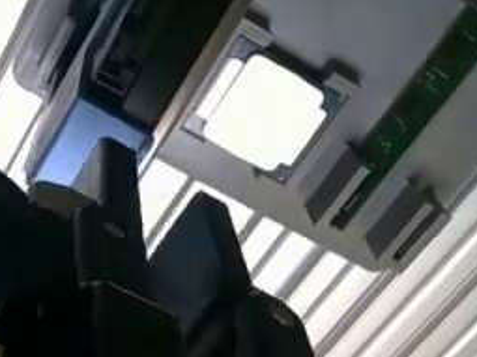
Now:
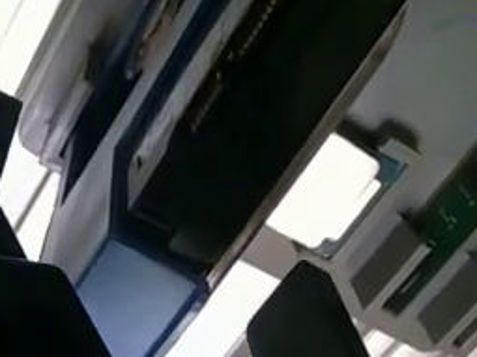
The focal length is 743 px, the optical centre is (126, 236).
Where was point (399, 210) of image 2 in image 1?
[345, 139]
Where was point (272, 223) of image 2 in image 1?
[233, 149]
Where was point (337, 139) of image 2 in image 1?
[286, 72]
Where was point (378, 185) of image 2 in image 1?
[324, 115]
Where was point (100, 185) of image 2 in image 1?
[73, 77]
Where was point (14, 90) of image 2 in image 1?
[9, 35]
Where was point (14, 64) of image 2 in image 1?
[8, 12]
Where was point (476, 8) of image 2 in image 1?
out of view
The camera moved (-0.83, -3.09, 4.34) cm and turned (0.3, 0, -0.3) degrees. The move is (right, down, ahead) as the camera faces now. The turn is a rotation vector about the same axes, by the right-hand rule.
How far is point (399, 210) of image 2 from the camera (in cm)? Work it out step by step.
In image 1: (345, 139)
Lens distortion: small
Without the rotation = (345, 139) rotated by (-0.3, 0, 0.3) degrees = (345, 144)
Shift in y = 144 − 210 = -66 px
Pixels from centre = 144 − 236 = -92 px
Depth = (focal length × move down − pixels from centre × move ahead) / shift = (743 × (-3.09) − (-92) × 4.34) / (-66) = (-2295.87 − (-399.28)) / (-66) = -1896.59 / (-66) = 28.7 cm
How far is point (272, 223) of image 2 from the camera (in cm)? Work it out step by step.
In image 1: (233, 149)
Lens distortion: small
Without the rotation = (233, 149) rotated by (-0.3, 0, 0.3) degrees = (233, 154)
Shift in y = 154 − 223 = -69 px
Pixels from centre = 154 − 236 = -82 px
Depth = (focal length × move down − pixels from centre × move ahead) / shift = (743 × (-3.09) − (-82) × 4.34) / (-69) = (-2295.87 − (-355.88)) / (-69) = -1939.99 / (-69) = 28.1 cm
